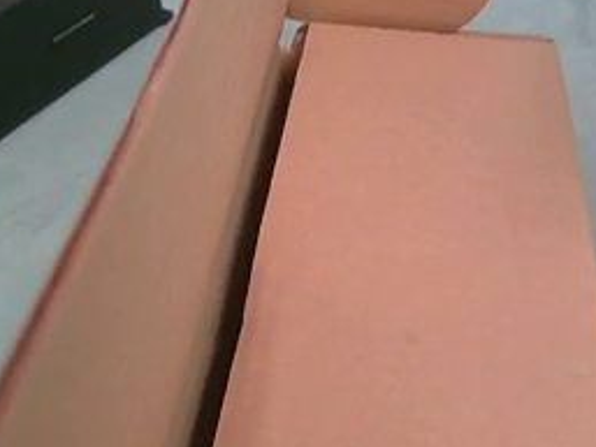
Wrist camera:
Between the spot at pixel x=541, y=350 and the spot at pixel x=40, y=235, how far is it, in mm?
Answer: They're about 215 millimetres apart.
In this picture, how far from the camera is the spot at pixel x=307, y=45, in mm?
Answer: Approximately 137 millimetres.
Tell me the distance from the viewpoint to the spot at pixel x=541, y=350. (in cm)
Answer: The spot at pixel x=541, y=350 sits about 8.8 centimetres away.
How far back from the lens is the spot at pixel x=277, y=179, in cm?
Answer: It's 11.0 centimetres away.
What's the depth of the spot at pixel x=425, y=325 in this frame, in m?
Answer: I'd say 0.090 metres.
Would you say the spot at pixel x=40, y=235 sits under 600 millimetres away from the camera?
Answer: yes
